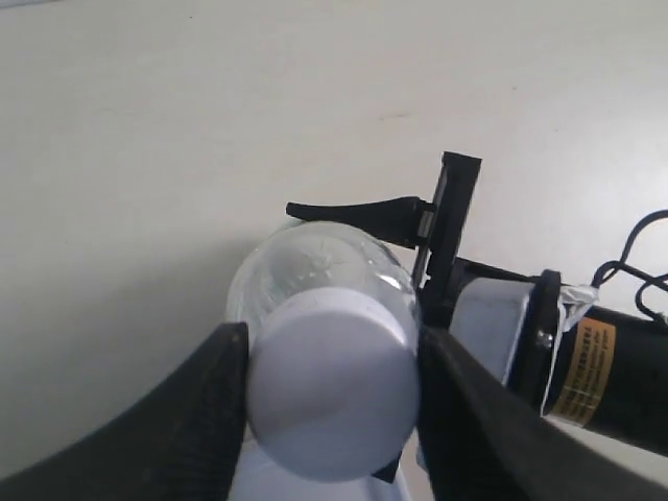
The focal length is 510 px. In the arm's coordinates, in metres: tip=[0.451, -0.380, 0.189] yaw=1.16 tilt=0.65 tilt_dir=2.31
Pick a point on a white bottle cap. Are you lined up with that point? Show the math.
White bottle cap: pixel (334, 380)
Where the gripper would land if it went straight down: (232, 352)
Offset right in the picture ≈ -0.008 m, ignoring height (the point only appears right of the landing spot because of the viewpoint)
Offset up in the picture ≈ -0.002 m
Picture right, in the arm's axes = (cos(yaw), sin(yaw)) = (cos(1.16), sin(1.16)) = (0.399, 0.917)
Picture up, in the arm's axes = (-sin(yaw), cos(yaw)) = (-0.917, 0.399)
Move = offset right * picture right + offset up * picture up = -0.008 * (0.399, 0.917) + (-0.002) * (-0.917, 0.399) = (-0.001, -0.008) m
New position = tip + move = (0.451, -0.380) + (-0.001, -0.008) = (0.450, -0.388) m
Length of the move = sqrt((-0.001)^2 + (-0.008)^2) = 0.008 m
Lined up (within 0.02 m)? 0.008 < 0.02, so yes
